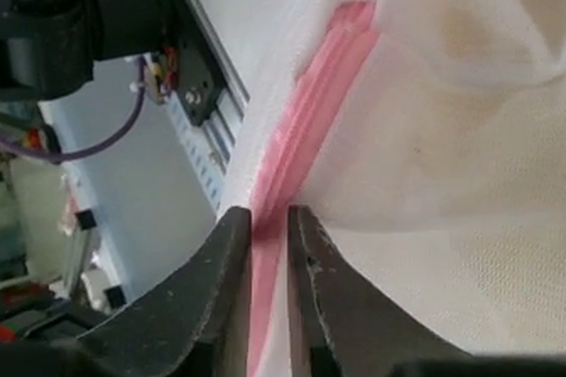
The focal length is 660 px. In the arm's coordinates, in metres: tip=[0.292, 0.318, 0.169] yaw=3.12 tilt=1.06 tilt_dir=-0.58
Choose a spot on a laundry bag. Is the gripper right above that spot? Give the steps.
Laundry bag: pixel (527, 105)
Spot straight below the gripper: (382, 179)
Error right in the image ≈ 0.005 m
Error up in the image ≈ 0.011 m
Image right, in the arm's axes = (cos(yaw), sin(yaw)) = (cos(3.12), sin(3.12)) = (-1.000, 0.022)
Image up, in the arm's axes = (-sin(yaw), cos(yaw)) = (-0.022, -1.000)
Move = error right * image right + error up * image up = 0.005 * (-1.000, 0.022) + 0.011 * (-0.022, -1.000) = (-0.005, -0.011) m
Goal = tip + move = (0.292, 0.318) + (-0.005, -0.011) = (0.287, 0.307) m
Distance to move = sqrt((-0.005)^2 + (-0.011)^2) = 0.012 m
Lined up (within 0.02 m)? 0.012 < 0.02, so yes
